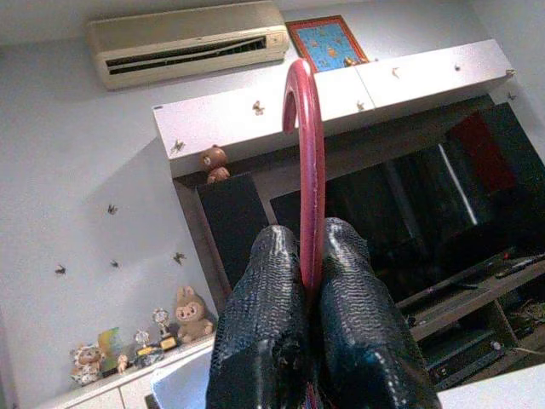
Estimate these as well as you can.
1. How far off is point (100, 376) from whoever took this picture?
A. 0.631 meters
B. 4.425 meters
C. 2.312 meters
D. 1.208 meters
D
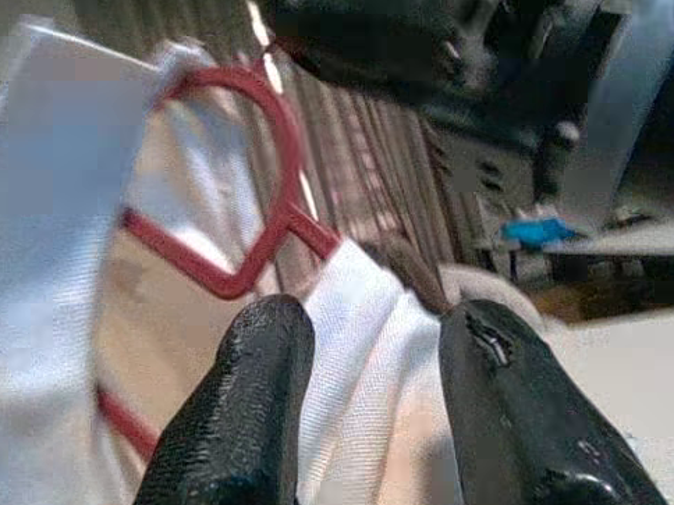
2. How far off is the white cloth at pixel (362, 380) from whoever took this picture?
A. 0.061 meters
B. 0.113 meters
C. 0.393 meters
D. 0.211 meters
B
